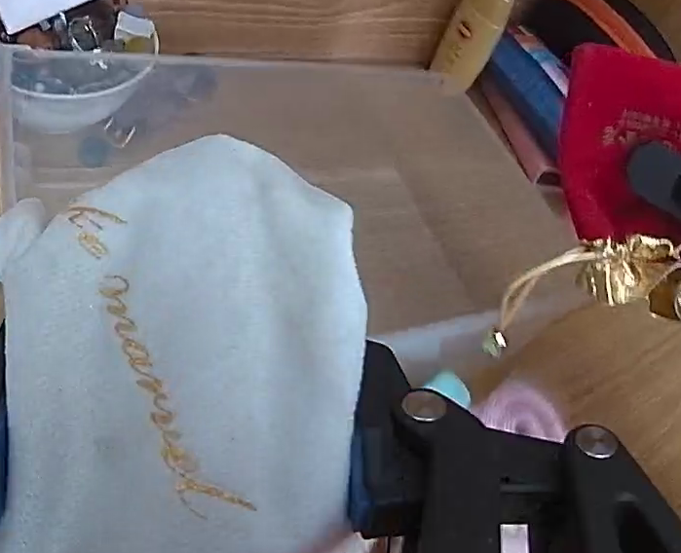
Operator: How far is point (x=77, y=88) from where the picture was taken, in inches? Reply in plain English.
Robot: The z-distance from the camera to point (x=77, y=88) is 9.9 inches.
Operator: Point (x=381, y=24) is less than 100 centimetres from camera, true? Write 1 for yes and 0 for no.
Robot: 1
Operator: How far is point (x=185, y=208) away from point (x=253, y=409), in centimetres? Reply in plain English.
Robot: The distance separating point (x=185, y=208) and point (x=253, y=409) is roughly 3.3 centimetres.
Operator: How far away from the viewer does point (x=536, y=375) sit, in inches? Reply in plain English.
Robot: The camera sees point (x=536, y=375) at a depth of 13.3 inches.
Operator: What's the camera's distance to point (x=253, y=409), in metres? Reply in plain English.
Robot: The estimated depth of point (x=253, y=409) from the camera is 0.080 metres.
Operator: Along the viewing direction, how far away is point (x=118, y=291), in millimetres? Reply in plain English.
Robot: In camera coordinates, point (x=118, y=291) has a depth of 82 millimetres.
